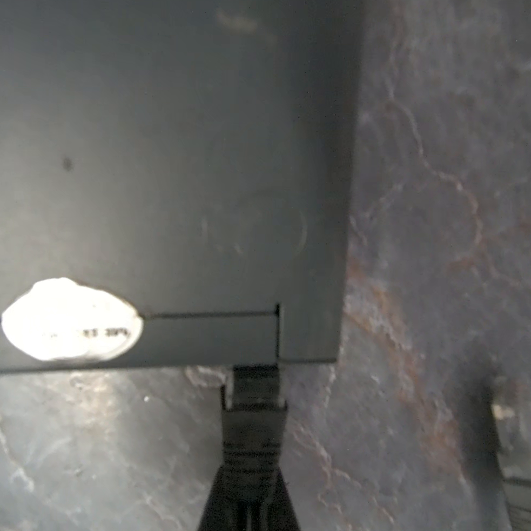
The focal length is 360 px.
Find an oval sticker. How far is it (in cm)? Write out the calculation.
Pixel: (71, 322)
Edge pixels: (1, 317), (142, 323)
Apparent size = √((142 - 1)² + (323 - 317)²) = 141 px
Physical size ≈ 2.1 cm
Depth = focal length · physical size / apparent size = 360 · 2.1 / 141 = 5.4 cm
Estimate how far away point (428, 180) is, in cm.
7.9
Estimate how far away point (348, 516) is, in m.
0.10
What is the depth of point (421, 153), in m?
0.08
